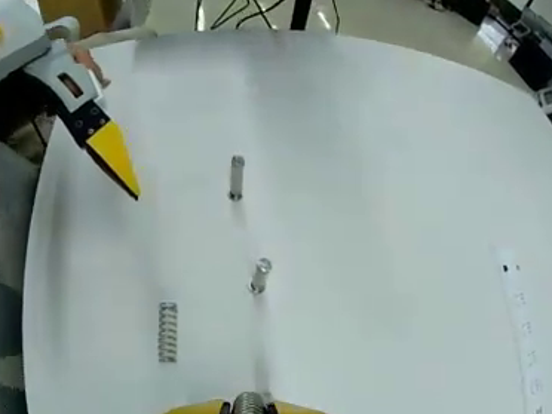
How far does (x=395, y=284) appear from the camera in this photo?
0.995ft

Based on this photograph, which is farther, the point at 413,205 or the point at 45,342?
the point at 413,205

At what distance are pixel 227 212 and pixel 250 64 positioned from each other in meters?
0.264

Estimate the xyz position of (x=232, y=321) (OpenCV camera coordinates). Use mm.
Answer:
(-38, 99, 259)

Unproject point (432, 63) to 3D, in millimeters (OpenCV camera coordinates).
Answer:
(346, -331, 583)

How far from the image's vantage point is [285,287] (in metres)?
0.282

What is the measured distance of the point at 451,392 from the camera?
25.3 cm

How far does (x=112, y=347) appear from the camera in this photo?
22.7cm

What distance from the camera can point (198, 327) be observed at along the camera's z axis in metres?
0.251

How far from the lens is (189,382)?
0.225 metres

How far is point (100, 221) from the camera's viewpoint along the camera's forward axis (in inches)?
11.25

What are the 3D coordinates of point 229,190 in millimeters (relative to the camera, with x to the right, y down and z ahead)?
(-48, -18, 326)

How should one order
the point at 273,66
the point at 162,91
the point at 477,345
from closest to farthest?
the point at 477,345 → the point at 162,91 → the point at 273,66

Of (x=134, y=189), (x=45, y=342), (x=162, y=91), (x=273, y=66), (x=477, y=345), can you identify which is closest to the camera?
(x=134, y=189)

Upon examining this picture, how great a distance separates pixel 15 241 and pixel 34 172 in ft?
0.301

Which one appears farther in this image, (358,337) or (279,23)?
(279,23)

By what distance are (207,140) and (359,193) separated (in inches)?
7.28

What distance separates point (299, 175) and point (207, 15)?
84.61 inches

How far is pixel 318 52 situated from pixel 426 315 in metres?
0.437

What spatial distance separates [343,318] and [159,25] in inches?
87.91

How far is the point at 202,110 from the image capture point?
0.383m

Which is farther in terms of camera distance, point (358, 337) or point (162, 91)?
point (162, 91)

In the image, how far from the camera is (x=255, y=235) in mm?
305
